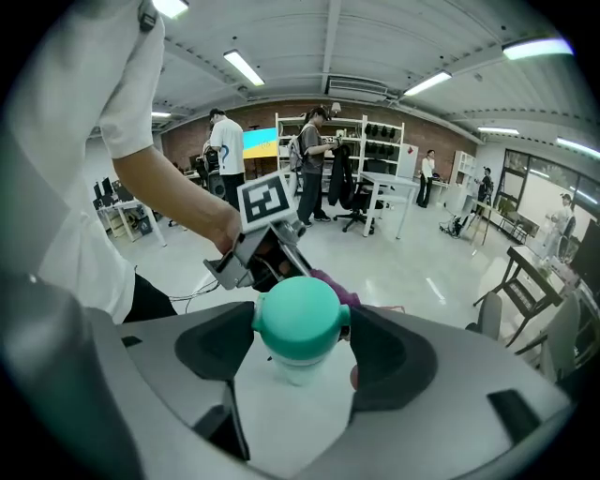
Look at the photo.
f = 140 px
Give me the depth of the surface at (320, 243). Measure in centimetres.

171.3 cm

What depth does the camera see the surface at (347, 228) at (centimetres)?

202.2 cm

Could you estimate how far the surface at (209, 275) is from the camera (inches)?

49.9 in

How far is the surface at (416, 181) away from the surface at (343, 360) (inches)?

177.9 in

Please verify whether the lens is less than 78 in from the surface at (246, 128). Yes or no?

No

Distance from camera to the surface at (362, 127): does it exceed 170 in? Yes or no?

No

